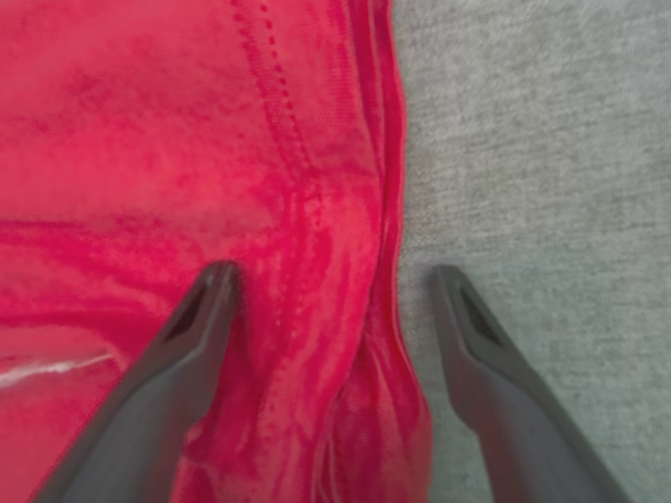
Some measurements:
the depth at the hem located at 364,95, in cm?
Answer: It's 8.9 cm away.
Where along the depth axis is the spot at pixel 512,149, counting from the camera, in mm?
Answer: Close to 90 mm.
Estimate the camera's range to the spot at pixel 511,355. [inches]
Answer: 3.2 in.
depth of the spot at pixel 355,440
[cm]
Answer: Around 10.1 cm.
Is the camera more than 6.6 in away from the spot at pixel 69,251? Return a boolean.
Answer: false
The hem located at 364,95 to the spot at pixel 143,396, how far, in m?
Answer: Roughly 0.063 m.
